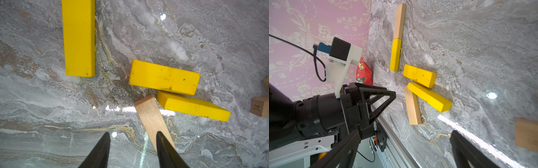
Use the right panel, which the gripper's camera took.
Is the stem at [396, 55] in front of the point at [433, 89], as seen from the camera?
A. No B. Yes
A
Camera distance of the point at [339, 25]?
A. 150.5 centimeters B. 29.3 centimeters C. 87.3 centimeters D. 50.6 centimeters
D
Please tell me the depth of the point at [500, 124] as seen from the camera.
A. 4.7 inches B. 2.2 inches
A
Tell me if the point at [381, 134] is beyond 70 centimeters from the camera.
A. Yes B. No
B
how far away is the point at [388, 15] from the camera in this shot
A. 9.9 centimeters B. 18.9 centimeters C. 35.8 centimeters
C
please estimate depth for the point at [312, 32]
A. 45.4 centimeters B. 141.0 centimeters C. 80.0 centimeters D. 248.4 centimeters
A
